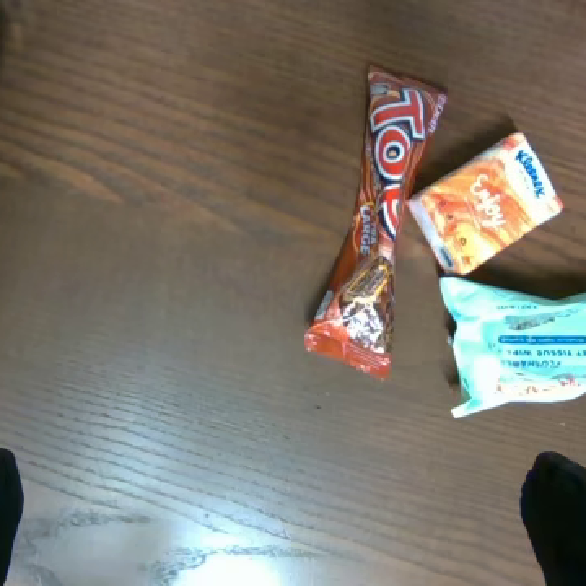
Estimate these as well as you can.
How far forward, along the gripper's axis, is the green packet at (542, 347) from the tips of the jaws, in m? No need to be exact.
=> Around 0.18 m
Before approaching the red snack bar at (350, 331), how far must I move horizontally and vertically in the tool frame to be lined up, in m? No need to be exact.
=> Right by 0.05 m, down by 0.08 m
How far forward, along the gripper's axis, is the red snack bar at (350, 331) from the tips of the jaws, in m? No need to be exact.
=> Around 0.19 m
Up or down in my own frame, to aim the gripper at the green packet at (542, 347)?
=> Down
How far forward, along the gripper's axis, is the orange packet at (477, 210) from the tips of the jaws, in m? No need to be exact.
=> Around 0.22 m
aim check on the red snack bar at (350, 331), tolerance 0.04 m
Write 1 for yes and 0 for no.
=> 0
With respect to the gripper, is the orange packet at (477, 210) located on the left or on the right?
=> Right
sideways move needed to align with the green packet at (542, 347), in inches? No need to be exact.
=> Right by 6 in
